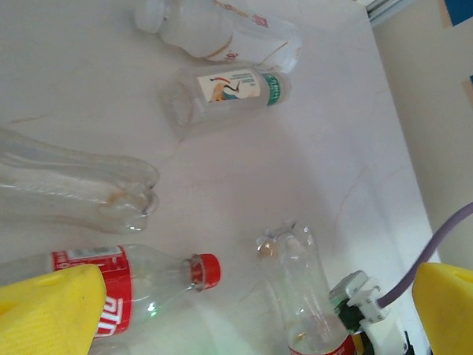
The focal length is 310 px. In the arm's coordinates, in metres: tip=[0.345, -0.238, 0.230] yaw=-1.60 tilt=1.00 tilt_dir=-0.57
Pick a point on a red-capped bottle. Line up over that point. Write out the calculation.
Red-capped bottle: pixel (125, 280)
Spot straight below the gripper: (117, 281)
Offset right in the image: about 0.005 m
Offset up in the image: about 0.000 m
Image right, in the arm's axes = (cos(yaw), sin(yaw)) = (cos(-1.60), sin(-1.60)) = (-0.029, -1.000)
Image up, in the arm's axes = (-sin(yaw), cos(yaw)) = (1.000, -0.029)
Move = offset right * image right + offset up * image up = 0.005 * (-0.029, -1.000) + 0.000 * (1.000, -0.029) = (0.000, -0.005) m
Target = tip + move = (0.345, -0.238) + (0.000, -0.005) = (0.345, -0.243) m
Length of the move = sqrt(0.000^2 + (-0.005)^2) = 0.005 m
Lined up before moving (within 0.02 m)? 0.005 < 0.02, so yes
